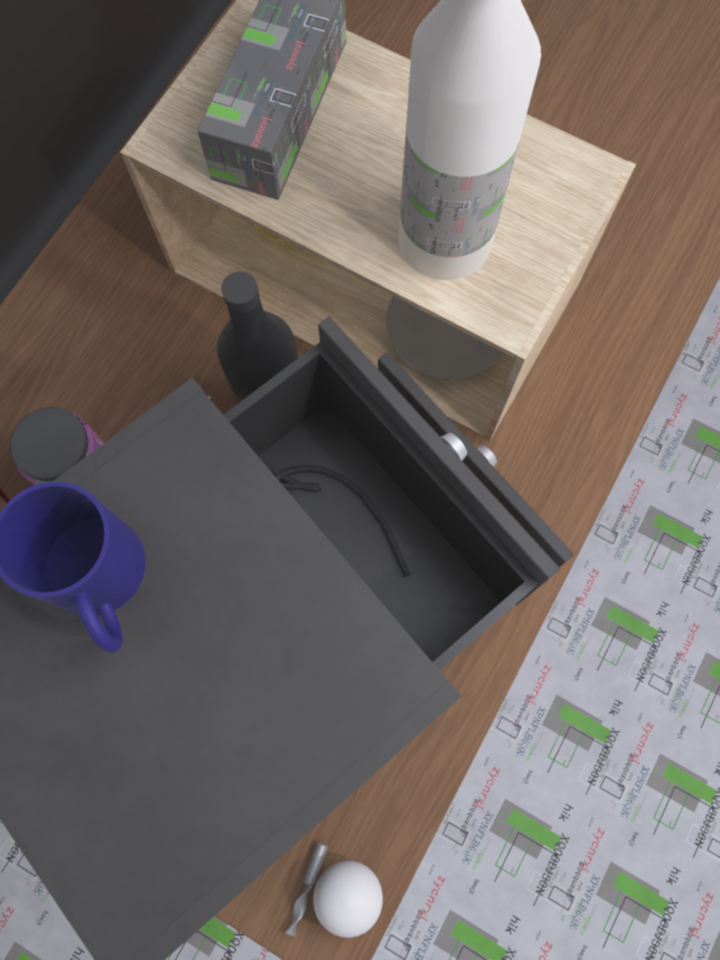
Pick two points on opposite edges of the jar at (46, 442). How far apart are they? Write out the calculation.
True span ≈ 8.0 cm
Endpoints: (16, 465), (80, 417)
Apparent span = √((80 − 16)² + (465 − 417)²) = 80 px
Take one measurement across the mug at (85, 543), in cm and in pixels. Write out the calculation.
True span ≈ 6.7 cm
Endpoints: (45, 602), (109, 509)
Apparent span = √((109 − 45)² + (602 − 509)²) = 113 px
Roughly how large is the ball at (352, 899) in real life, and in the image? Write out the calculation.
True span ≈ 6.5 cm
Endpoints: (313, 899), (382, 899)
Apparent span = 382 − 313 = 69 px
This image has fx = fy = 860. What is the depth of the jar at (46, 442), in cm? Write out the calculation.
Depth = focal length × true span ÷ apparent span = 860 × 8.0 ÷ 80 = 86.0 cm
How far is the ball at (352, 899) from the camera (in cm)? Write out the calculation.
Depth = focal length × true span ÷ apparent span = 860 × 6.5 ÷ 69 = 81.0 cm
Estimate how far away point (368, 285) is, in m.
1.041
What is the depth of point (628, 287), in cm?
104.6
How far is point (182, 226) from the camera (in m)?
1.004
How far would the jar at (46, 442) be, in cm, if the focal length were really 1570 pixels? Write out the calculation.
Depth = focal length × true span ÷ apparent span = 1570 × 8.0 ÷ 80 = 157.0 cm
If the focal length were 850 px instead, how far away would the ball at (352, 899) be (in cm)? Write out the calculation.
Depth = focal length × true span ÷ apparent span = 850 × 6.5 ÷ 69 = 80.1 cm
